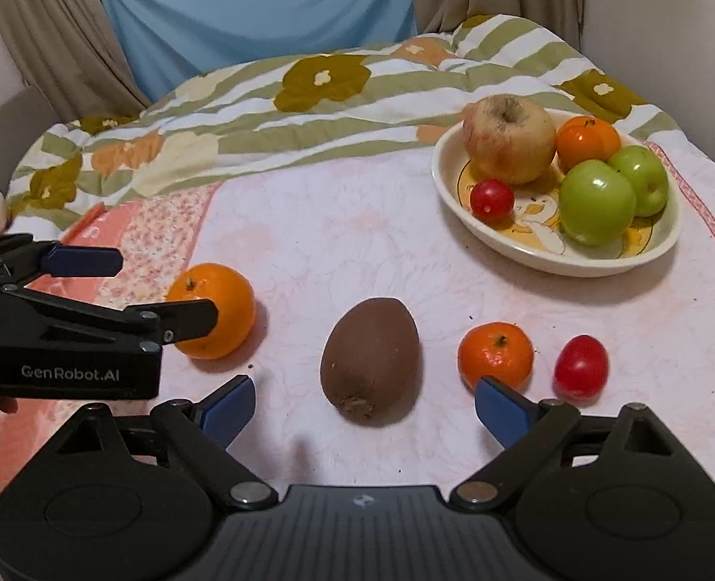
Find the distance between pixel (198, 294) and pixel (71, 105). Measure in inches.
My estimate is 64.4 in.
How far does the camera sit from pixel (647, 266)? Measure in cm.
21.4 cm, roughly.
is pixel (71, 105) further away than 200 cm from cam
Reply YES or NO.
NO
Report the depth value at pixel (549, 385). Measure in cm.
18.5 cm, roughly.
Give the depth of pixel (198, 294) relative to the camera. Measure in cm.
The camera is 21.1 cm from pixel (198, 294).
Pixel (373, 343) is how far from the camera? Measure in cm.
Roughly 18.5 cm from the viewpoint.
